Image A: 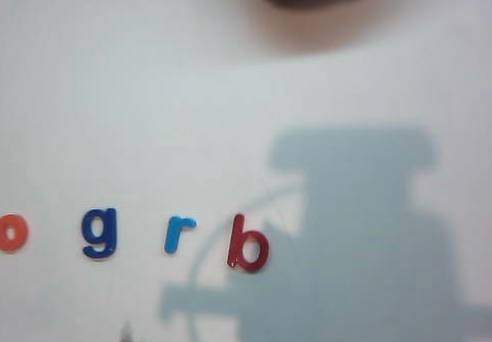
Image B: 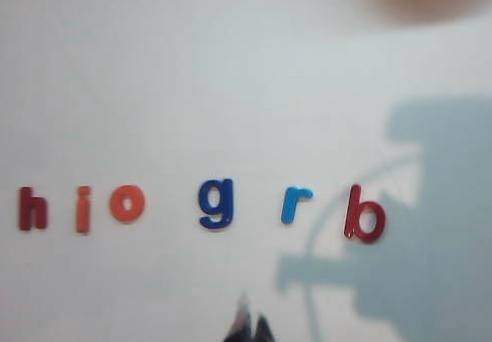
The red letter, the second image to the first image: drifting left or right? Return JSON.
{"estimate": "left"}
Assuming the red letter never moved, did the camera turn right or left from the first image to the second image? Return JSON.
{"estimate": "left"}
